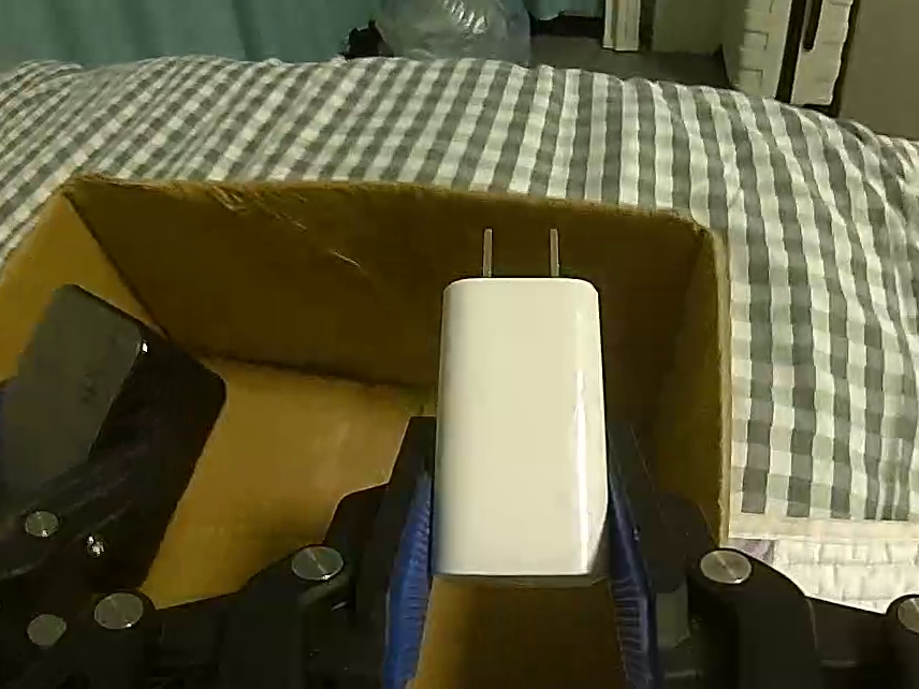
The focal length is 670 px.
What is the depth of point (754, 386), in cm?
25.5
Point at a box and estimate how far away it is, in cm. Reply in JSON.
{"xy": [363, 235], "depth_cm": 18.8}
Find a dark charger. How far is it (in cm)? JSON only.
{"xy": [92, 393], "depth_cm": 12.3}
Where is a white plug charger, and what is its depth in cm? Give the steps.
Position in the image: (526, 426)
Edges: (437, 403), (606, 408)
Size in the image = √((606 - 437)² + (408 - 403)²) = 169 px
True size ≈ 2.6 cm
Depth = focal length · true size / size in the image = 670 · 2.6 / 169 = 10.3 cm
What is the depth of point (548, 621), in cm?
19.9
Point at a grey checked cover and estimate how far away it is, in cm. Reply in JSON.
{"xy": [898, 246], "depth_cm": 29.7}
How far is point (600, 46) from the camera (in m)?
2.054
